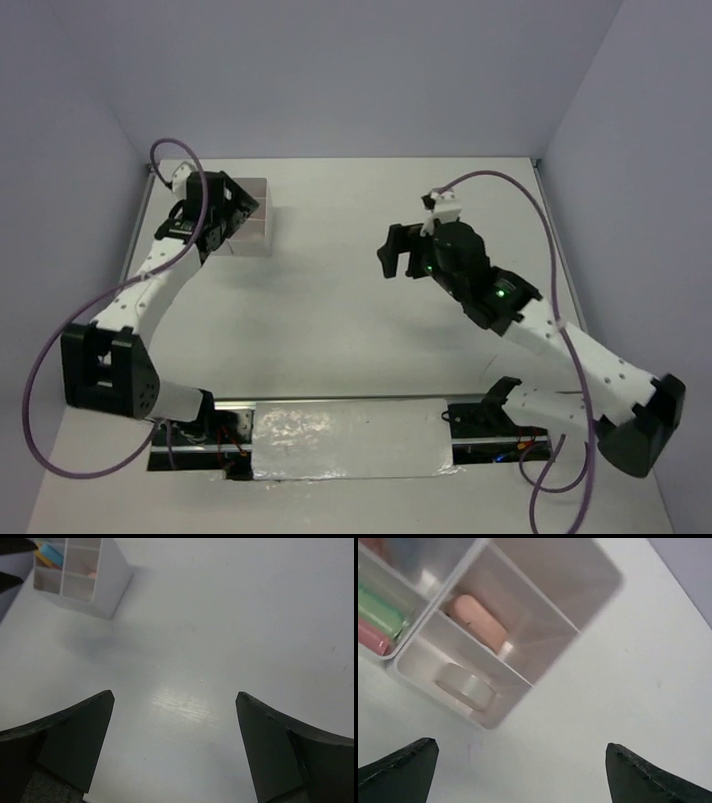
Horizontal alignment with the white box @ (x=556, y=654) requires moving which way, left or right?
right

